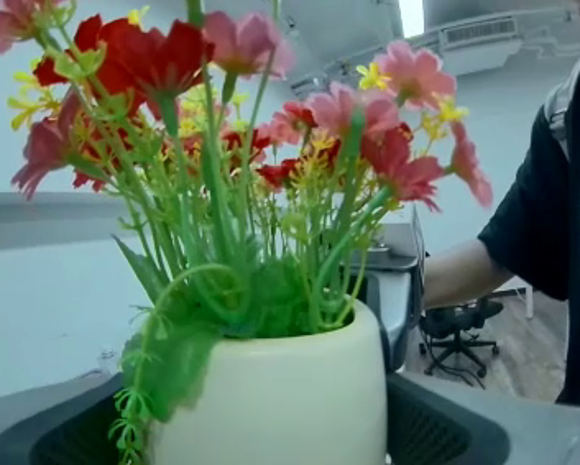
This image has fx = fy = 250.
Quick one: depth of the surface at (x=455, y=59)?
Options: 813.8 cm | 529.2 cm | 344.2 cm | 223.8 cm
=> 223.8 cm
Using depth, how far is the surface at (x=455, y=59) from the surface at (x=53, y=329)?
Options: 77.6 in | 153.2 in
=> 153.2 in
